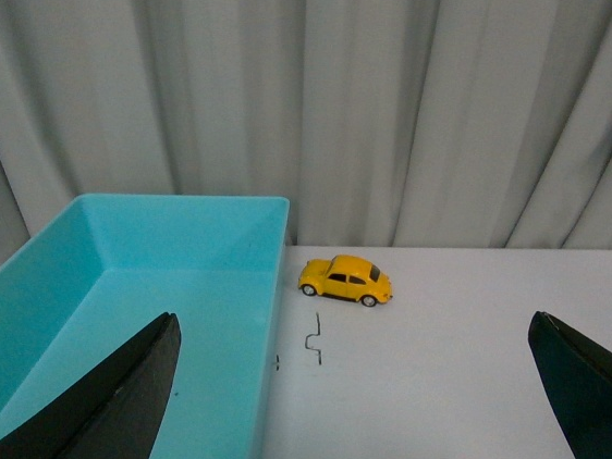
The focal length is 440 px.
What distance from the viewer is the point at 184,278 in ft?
1.716

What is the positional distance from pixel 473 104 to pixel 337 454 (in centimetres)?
36.7

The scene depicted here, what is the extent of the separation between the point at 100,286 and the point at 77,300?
3.4cm

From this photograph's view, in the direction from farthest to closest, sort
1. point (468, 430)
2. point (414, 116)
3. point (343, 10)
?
point (414, 116) > point (343, 10) > point (468, 430)

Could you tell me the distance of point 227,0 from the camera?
417mm

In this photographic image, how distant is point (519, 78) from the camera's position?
44.4 cm

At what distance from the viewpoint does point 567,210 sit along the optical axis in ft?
1.813

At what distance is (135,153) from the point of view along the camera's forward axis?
1.673ft

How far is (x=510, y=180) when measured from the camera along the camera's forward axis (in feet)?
1.716

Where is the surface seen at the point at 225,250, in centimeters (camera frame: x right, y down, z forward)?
(-9.6, 2.5, 52.2)

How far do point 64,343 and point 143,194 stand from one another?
19.5 centimetres

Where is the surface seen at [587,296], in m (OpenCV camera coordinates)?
(0.333, 0.079, 0.508)

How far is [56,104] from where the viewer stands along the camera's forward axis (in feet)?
1.585

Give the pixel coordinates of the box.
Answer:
(271, 285)

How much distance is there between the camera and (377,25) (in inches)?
16.77

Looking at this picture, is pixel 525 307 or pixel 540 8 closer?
pixel 540 8

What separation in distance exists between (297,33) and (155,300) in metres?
0.330

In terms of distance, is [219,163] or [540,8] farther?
[219,163]
